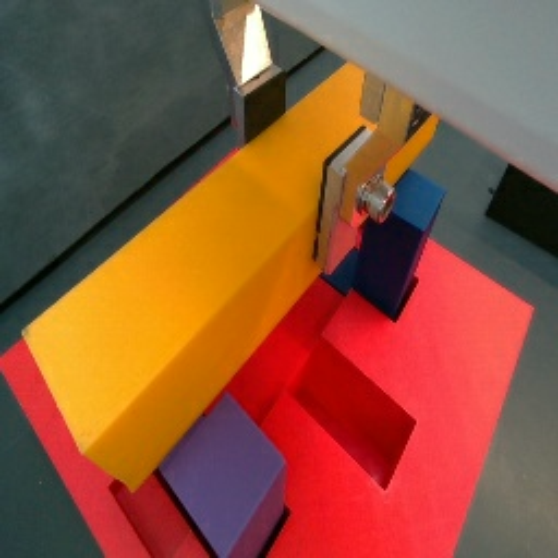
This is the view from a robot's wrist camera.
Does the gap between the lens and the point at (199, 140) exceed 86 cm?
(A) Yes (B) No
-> B
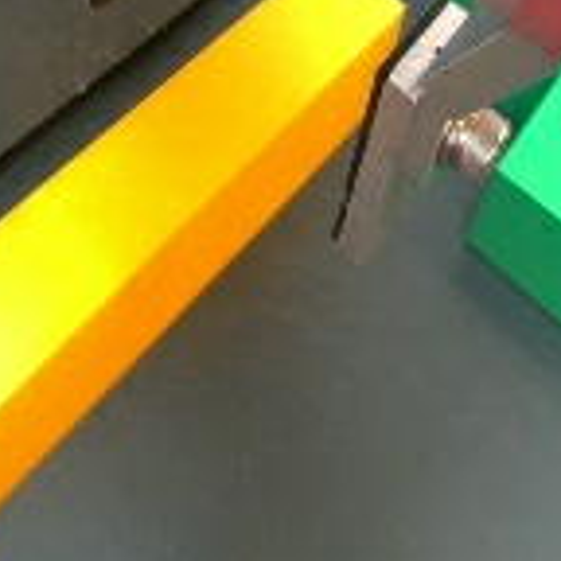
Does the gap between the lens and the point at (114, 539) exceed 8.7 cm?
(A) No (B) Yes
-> B
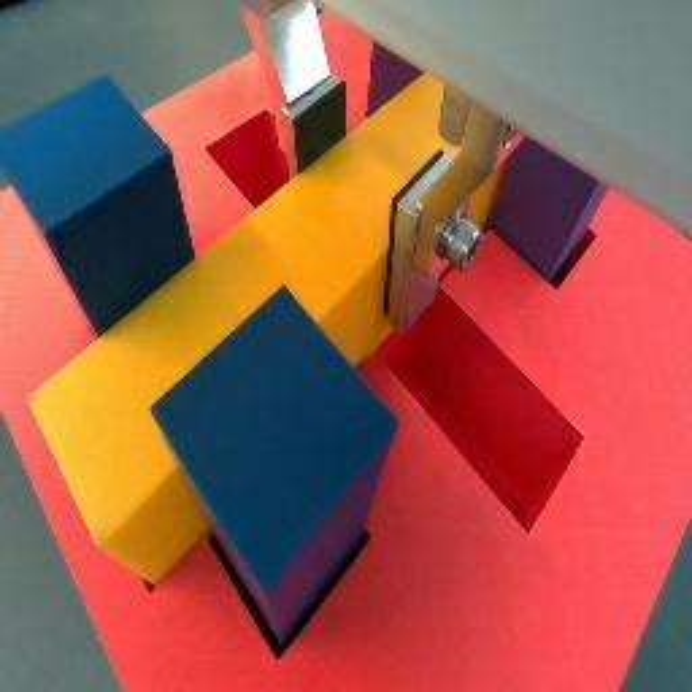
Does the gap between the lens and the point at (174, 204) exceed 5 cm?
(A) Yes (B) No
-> A
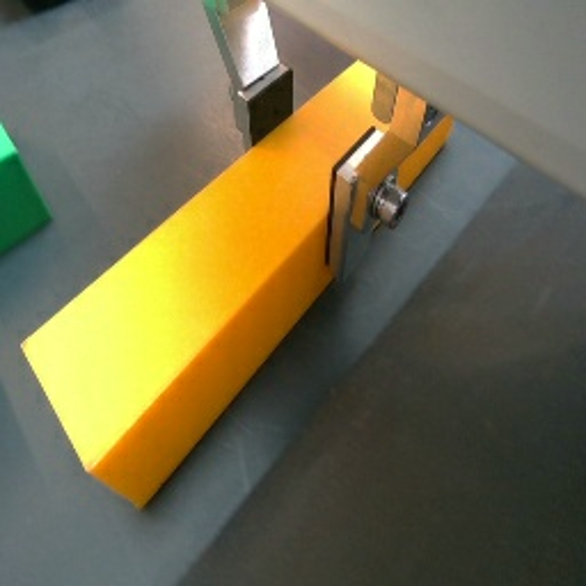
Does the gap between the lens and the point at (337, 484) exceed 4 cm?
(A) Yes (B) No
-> A
